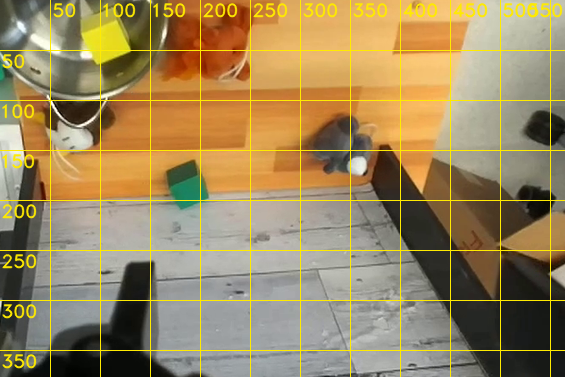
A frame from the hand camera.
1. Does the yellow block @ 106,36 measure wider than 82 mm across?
No.
